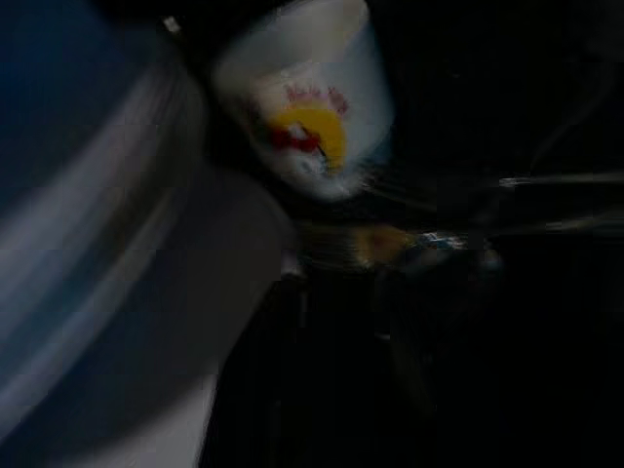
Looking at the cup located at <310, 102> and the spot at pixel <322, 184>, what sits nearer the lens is the cup located at <310, 102>.
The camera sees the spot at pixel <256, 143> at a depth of 8.3 inches.
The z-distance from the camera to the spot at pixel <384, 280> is 4.3 inches.
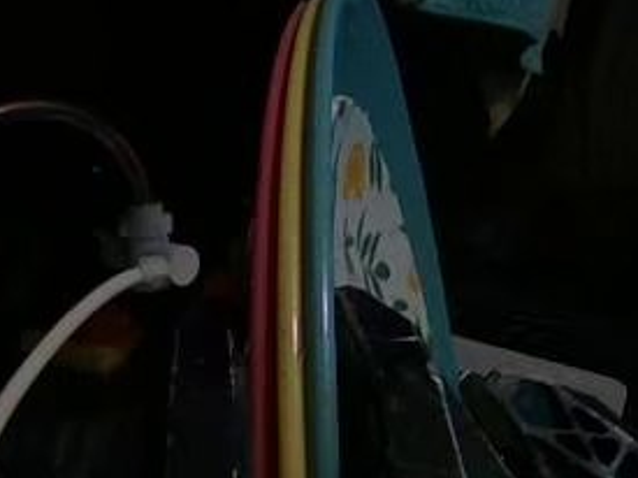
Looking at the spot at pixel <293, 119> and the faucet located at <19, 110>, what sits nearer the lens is the spot at pixel <293, 119>.
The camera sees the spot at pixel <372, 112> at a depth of 7.7 inches.
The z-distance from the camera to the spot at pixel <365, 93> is 7.4 inches.
